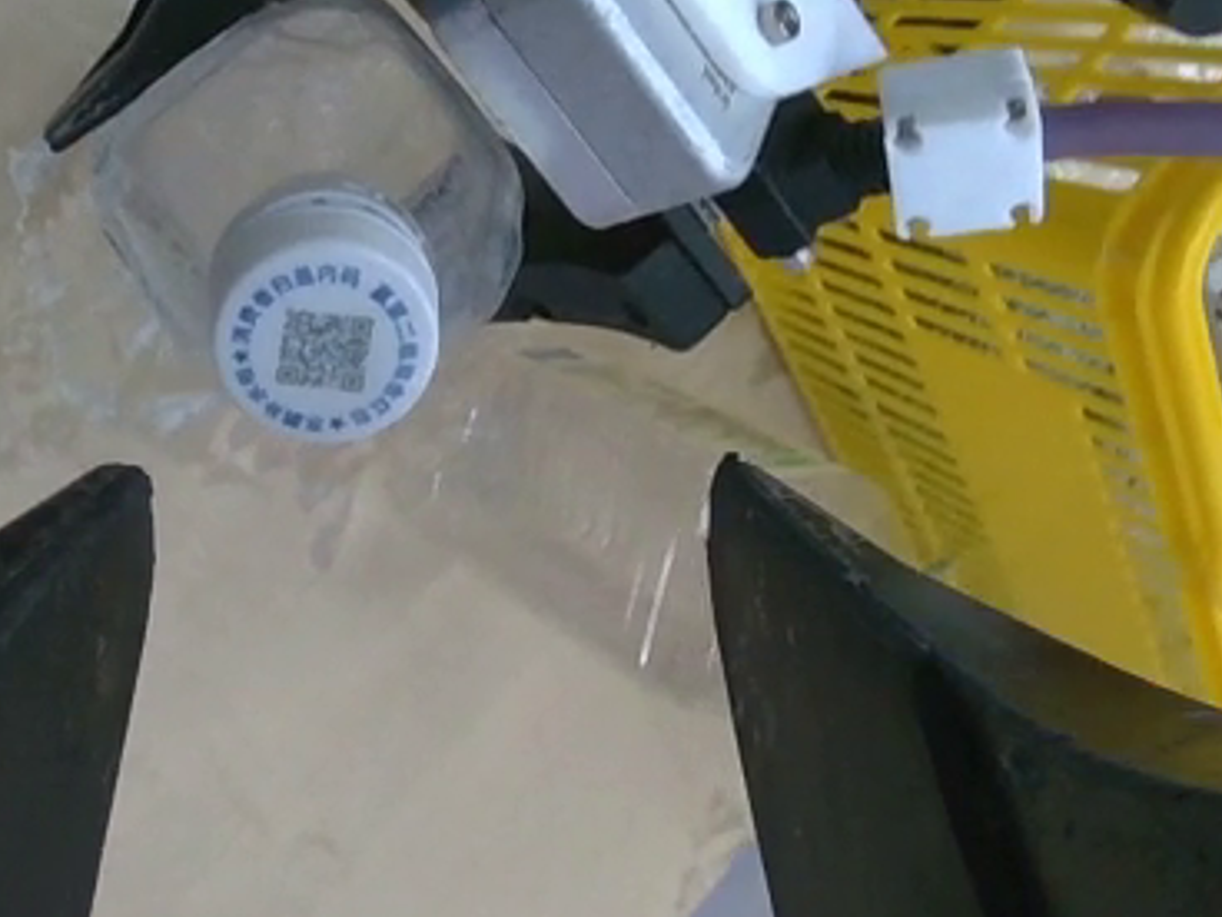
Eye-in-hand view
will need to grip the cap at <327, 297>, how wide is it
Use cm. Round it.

Maybe 3 centimeters.

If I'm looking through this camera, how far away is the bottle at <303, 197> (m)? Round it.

Looks like 0.18 meters.

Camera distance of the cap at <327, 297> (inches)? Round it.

Looks like 7 inches.

